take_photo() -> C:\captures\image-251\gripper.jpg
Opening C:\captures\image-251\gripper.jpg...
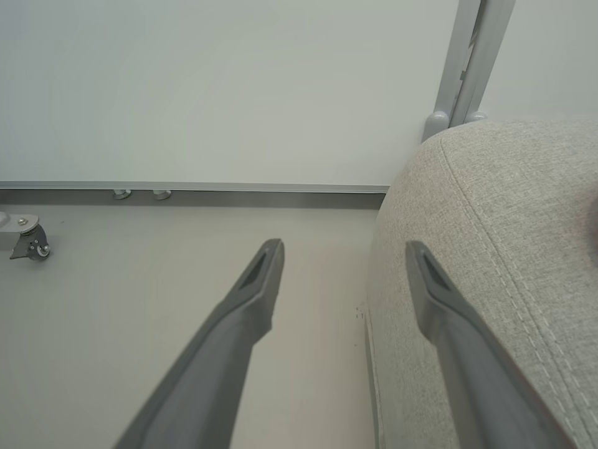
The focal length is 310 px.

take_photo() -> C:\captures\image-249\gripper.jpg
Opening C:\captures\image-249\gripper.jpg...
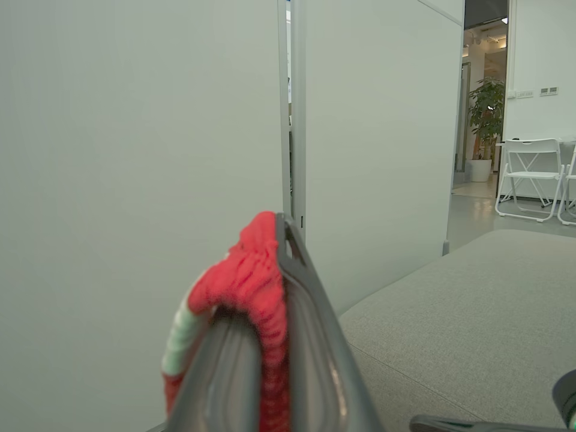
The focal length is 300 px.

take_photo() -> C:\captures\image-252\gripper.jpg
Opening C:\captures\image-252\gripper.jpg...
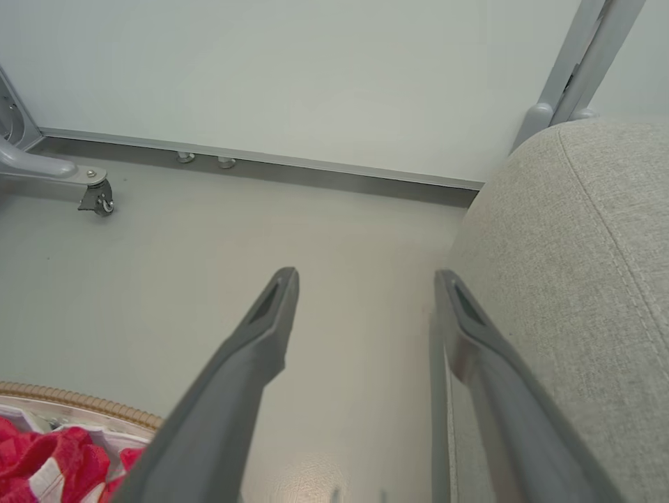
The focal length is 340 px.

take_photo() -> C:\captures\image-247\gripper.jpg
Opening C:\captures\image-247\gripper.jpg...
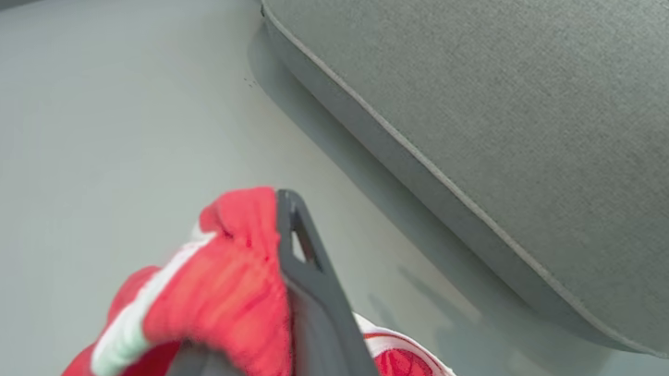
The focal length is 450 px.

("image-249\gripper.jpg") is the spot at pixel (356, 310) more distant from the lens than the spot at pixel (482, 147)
Nope.
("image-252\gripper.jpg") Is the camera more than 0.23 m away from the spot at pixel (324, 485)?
Yep.
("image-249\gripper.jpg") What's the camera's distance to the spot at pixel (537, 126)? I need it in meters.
3.358 m.
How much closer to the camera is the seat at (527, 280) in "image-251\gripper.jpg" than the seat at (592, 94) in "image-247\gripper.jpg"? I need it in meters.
0.204 m.
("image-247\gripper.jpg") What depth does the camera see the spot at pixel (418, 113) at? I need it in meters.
0.441 m.
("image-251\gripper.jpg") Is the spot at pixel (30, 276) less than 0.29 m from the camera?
Nope.
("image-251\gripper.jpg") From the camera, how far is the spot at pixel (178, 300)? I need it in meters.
0.535 m.
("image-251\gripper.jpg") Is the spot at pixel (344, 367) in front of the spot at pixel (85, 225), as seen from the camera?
Yep.
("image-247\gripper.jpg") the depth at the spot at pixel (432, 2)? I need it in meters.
0.381 m.
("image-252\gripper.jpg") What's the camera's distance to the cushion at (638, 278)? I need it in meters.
0.169 m.
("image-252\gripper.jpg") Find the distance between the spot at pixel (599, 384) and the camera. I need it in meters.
0.157 m.
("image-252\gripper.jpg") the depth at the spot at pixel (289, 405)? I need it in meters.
0.440 m.
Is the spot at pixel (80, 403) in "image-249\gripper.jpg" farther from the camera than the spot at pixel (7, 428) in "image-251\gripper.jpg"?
Yep.
